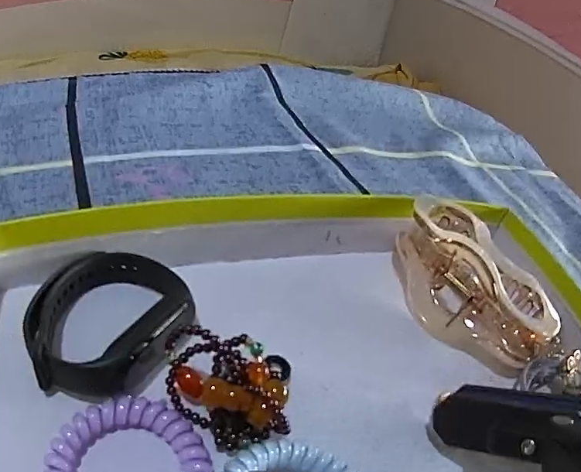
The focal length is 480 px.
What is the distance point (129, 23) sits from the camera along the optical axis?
111.4cm

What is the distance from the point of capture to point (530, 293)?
0.20 meters

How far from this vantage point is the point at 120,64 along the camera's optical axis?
1104mm

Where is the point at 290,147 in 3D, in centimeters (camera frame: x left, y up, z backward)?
(-0.1, 6.1, -32.1)

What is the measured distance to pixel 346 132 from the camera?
36.7 cm

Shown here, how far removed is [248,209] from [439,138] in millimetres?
270

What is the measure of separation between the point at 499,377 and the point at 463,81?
1.09 m

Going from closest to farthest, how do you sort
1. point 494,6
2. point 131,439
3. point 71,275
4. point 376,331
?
point 131,439
point 71,275
point 376,331
point 494,6

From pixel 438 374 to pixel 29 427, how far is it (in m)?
0.16

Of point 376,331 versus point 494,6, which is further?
point 494,6

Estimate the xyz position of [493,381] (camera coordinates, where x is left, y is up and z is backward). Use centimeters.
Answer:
(-9.3, -5.9, -19.2)

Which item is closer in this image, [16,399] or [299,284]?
[16,399]

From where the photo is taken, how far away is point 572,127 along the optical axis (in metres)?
0.83

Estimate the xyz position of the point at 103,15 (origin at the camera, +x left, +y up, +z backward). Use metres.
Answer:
(0.440, 0.600, -1.070)

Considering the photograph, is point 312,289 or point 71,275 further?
point 312,289

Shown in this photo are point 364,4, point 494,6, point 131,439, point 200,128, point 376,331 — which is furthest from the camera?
point 364,4

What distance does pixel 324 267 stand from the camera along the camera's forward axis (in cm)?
22.3

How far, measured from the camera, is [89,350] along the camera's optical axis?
0.15 metres

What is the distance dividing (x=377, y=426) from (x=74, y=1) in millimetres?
1225

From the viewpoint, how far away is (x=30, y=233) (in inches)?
6.44

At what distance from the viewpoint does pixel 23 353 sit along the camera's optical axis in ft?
0.48

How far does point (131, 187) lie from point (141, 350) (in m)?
0.13

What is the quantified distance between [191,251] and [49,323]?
7.1 centimetres
